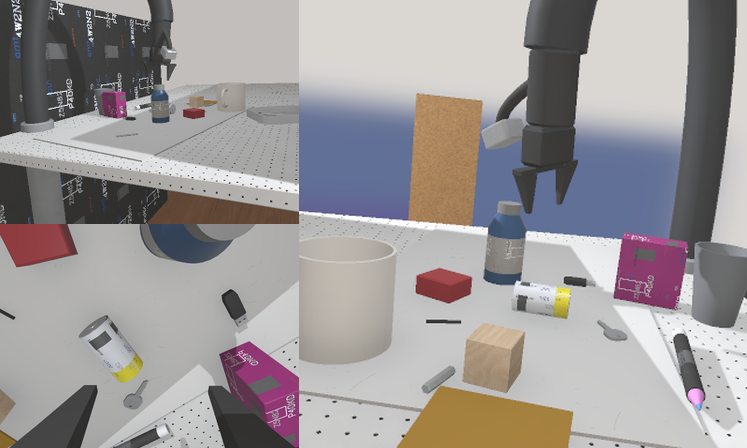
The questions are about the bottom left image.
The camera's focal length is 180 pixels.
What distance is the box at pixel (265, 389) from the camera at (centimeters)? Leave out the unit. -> 15.5
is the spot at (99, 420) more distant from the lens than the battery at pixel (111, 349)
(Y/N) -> Y
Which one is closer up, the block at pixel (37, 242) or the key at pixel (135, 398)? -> block
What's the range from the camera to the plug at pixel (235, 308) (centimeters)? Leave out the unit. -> 18.4
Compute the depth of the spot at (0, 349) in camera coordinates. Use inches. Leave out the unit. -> 7.2
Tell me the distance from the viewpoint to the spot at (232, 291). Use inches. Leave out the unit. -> 7.0
